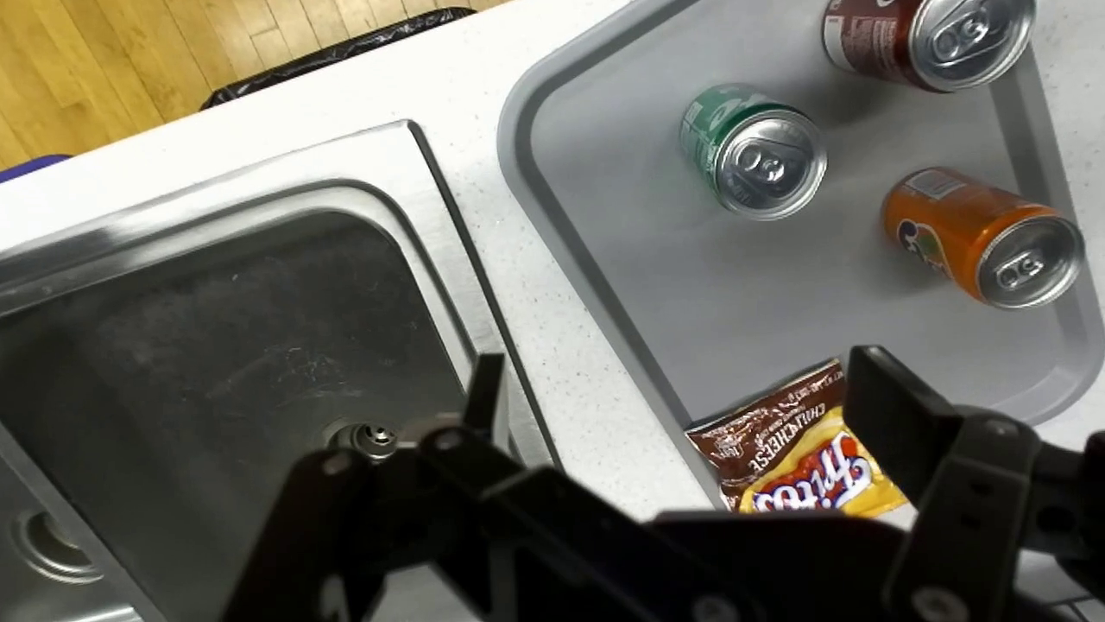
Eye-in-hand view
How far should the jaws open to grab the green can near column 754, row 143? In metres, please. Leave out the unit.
0.053
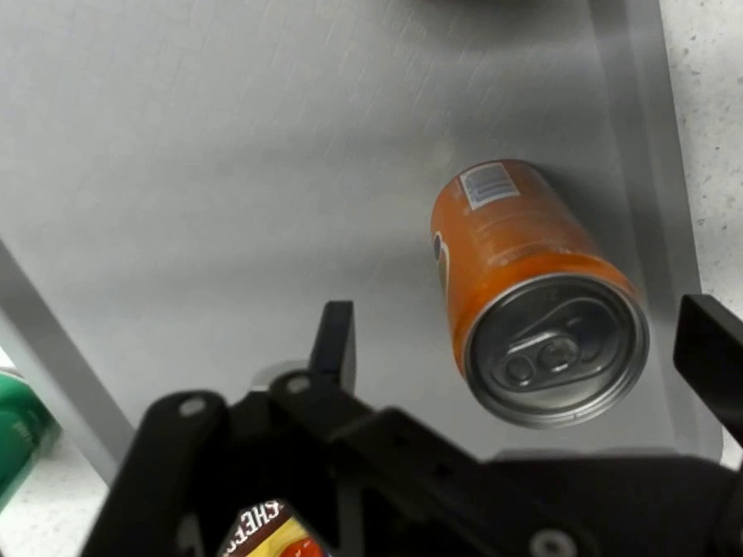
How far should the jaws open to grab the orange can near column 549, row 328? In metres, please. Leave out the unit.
0.055
